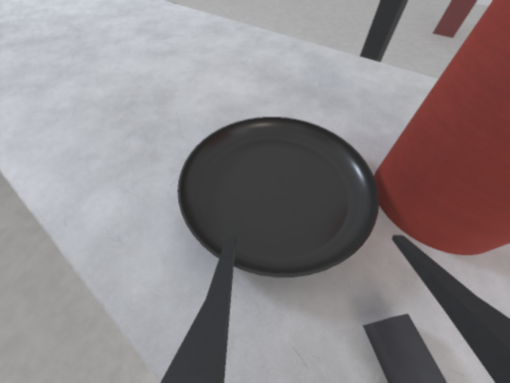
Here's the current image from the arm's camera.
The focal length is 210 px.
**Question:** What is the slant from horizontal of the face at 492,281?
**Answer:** 0°

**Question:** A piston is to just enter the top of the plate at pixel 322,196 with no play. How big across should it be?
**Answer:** 17.7cm

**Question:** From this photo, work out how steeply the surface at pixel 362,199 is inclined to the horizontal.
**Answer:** 39°

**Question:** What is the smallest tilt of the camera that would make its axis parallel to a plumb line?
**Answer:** 36°

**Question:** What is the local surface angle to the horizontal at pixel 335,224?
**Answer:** 1°

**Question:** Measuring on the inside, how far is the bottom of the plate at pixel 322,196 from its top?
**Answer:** 1.8cm

